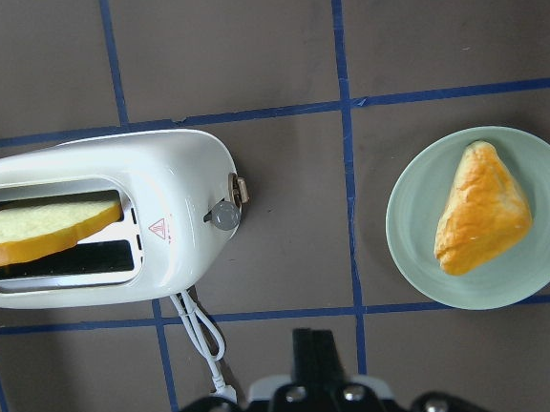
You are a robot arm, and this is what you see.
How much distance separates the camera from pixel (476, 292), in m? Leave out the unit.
0.495
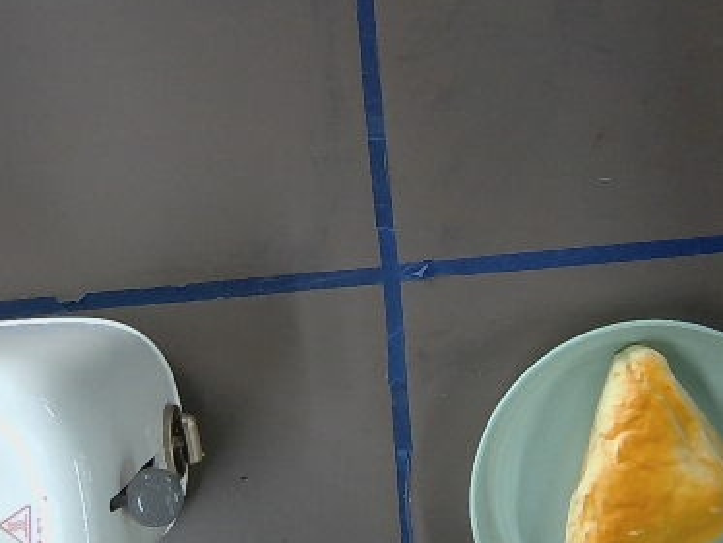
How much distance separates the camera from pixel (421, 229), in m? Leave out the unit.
0.510
